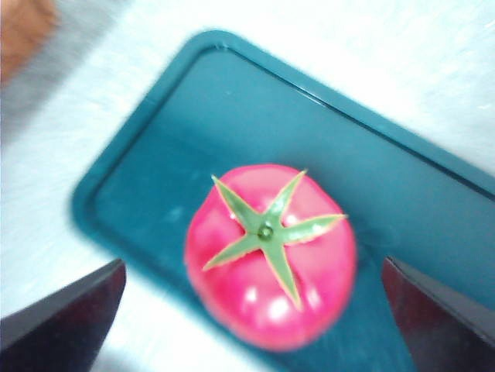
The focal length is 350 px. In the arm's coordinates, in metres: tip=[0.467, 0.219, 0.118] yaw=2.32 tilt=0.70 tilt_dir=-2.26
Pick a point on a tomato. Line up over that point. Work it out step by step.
Tomato: at (271, 253)
Spot straight below the gripper: (259, 271)
Offset right in the image: about 0.005 m
Offset up in the image: about 0.006 m
Image right, in the arm's axes = (cos(yaw), sin(yaw)) = (cos(2.32), sin(2.32)) = (-0.681, 0.732)
Image up, in the arm's axes = (-sin(yaw), cos(yaw)) = (-0.732, -0.681)
Move = offset right * image right + offset up * image up = 0.005 * (-0.681, 0.732) + 0.006 * (-0.732, -0.681) = (-0.008, 0.000) m
Target = tip + move = (0.467, 0.219) + (-0.008, 0.000) = (0.459, 0.219) m
Length of the move = sqrt((-0.008)^2 + 0.000^2) = 0.008 m
Already lined up (within 0.02 m)? 0.008 < 0.02, so yes
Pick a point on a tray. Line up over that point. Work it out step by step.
Tray: at (418, 204)
Spot straight below the gripper: (259, 271)
Offset right in the image: about 0.088 m
Offset up in the image: about 0.043 m
Image right, in the arm's axes = (cos(yaw), sin(yaw)) = (cos(2.32), sin(2.32)) = (-0.681, 0.732)
Image up, in the arm's axes = (-sin(yaw), cos(yaw)) = (-0.732, -0.681)
Move = offset right * image right + offset up * image up = 0.088 * (-0.681, 0.732) + 0.043 * (-0.732, -0.681) = (-0.091, 0.035) m
Target = tip + move = (0.467, 0.219) + (-0.091, 0.035) = (0.376, 0.254) m
Length of the move = sqrt((-0.091)^2 + 0.035^2) = 0.097 m
Already lined up (within 0.02 m)? 0.097 >= 0.02, so no
